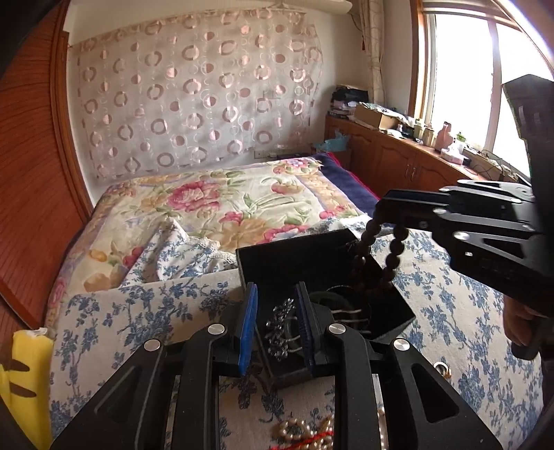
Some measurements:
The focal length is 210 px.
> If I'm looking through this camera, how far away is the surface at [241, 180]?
Approx. 1.097 metres
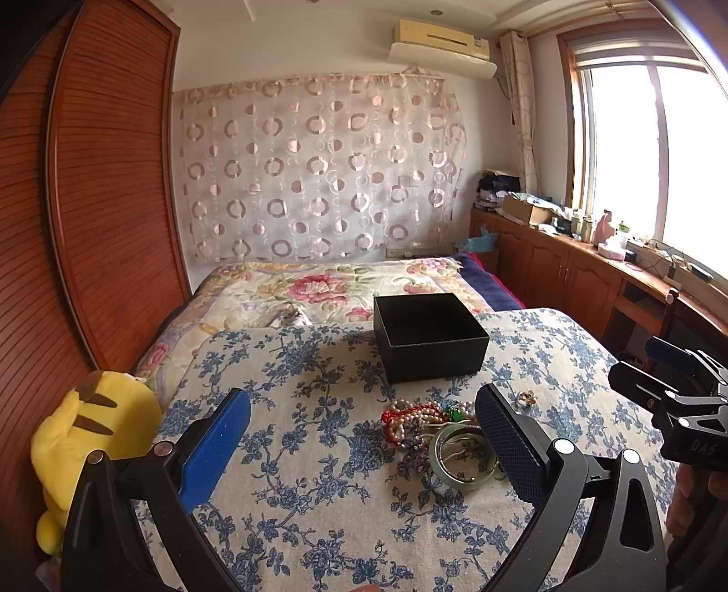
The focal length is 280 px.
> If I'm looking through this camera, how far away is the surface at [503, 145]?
Approx. 1.943 metres
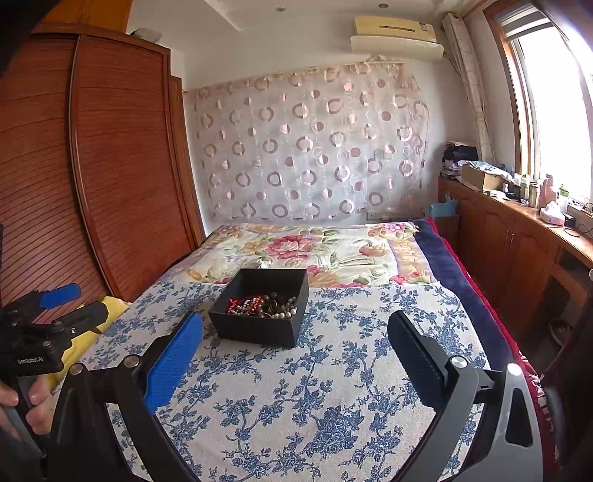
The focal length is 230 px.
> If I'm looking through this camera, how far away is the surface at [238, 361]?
Approx. 0.287 metres
